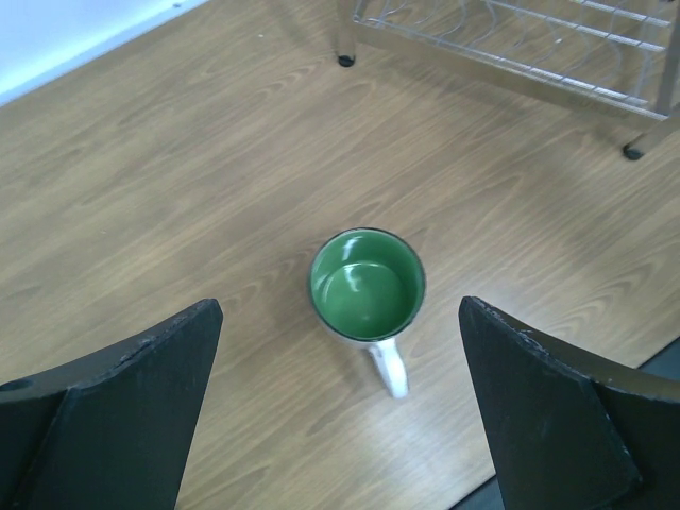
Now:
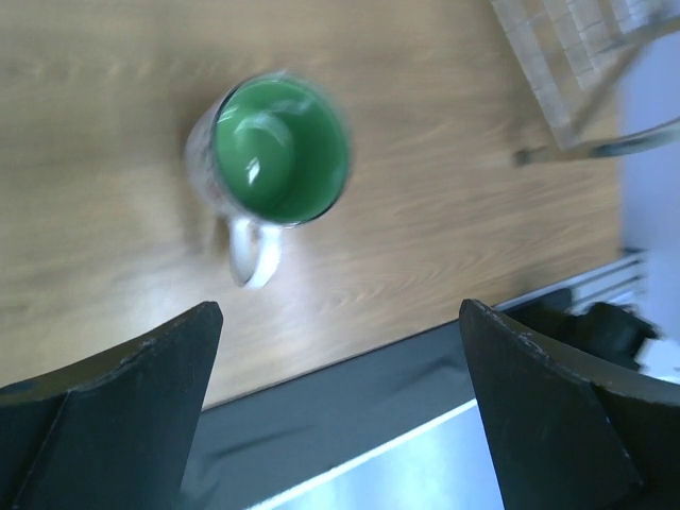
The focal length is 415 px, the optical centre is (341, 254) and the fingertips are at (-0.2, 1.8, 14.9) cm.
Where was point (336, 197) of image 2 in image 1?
[422, 293]
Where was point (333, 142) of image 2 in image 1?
[401, 250]
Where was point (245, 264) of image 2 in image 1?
[387, 379]
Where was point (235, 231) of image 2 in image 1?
[374, 356]
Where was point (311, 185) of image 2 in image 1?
[414, 289]
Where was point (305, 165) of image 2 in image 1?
[404, 274]
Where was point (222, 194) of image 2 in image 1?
[343, 338]
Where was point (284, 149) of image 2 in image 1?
[387, 269]
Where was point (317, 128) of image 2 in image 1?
[385, 245]
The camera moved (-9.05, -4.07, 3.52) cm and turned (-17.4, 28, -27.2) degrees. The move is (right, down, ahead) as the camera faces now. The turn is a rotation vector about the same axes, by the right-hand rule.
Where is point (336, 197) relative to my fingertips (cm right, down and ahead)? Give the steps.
In image 1: (422, 293)
Lens distortion: small
With the camera's turn undone = (422, 293) rotated by (17.4, -28, 27.2) degrees = (224, 151)
Disparity in x = 224 - 336 = -112 px
Pixels from centre = 224 - 341 = -117 px
Depth = (focal length * move right - pixels from centre * move ahead) / disparity = (415 * (-9.05) - (-117) * 3.52) / (-112) = (-3755.75 - (-411.84)) / (-112) = -3343.91 / (-112) = 29.9 cm
Right of the camera = (x - centre x) * depth / focal length = (336 - 341) * 29.9 / 415 = -0.4 cm
Down from the camera = (y - centre y) * depth / focal length = (197 - 254) * 29.9 / 415 = -4.1 cm
Offset = (right, down, depth) - fingertips = (-0.4, -4.1, 29.9) - (-0.2, 1.8, 14.9) = (-0.2, -5.9, 15.0) cm
Would closing now pinch that exact spot? no
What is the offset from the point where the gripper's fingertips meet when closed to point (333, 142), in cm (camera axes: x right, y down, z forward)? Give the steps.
In image 1: (401, 250)
Lens distortion: small
With the camera's turn undone = (401, 250) rotated by (17.4, -28, 27.2) degrees = (224, 98)
Disparity in x = 224 - 333 = -109 px
Pixels from centre = 224 - 341 = -117 px
Depth = (focal length * move right - pixels from centre * move ahead) / disparity = (415 * (-9.05) - (-117) * 3.52) / (-109) = (-3755.75 - (-411.84)) / (-109) = -3343.91 / (-109) = 30.7 cm
Right of the camera = (x - centre x) * depth / focal length = (333 - 341) * 30.7 / 415 = -0.6 cm
Down from the camera = (y - centre y) * depth / focal length = (142 - 254) * 30.7 / 415 = -8.3 cm
Offset = (right, down, depth) - fingertips = (-0.6, -8.3, 30.7) - (-0.2, 1.8, 14.9) = (-0.4, -10.1, 15.8) cm
Would closing now pinch that exact spot? no
